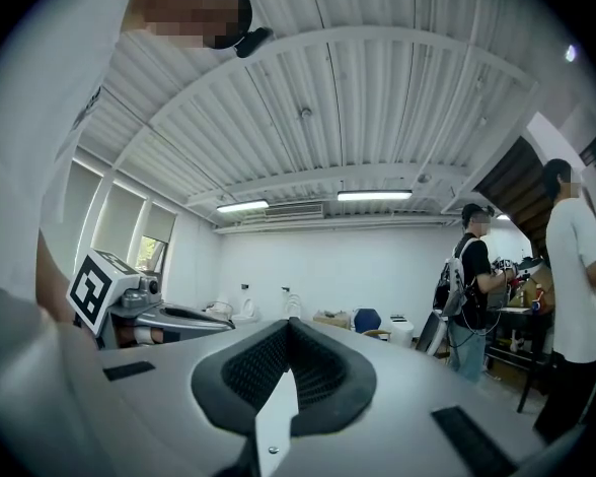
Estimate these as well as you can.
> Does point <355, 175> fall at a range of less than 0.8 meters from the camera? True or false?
False.
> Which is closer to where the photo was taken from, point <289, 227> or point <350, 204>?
The nearer one is point <350, 204>.
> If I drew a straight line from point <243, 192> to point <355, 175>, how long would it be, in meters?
Around 1.85 meters.
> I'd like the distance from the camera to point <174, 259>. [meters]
Depth: 3.01 meters.
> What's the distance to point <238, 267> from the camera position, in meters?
Close to 3.98 meters.
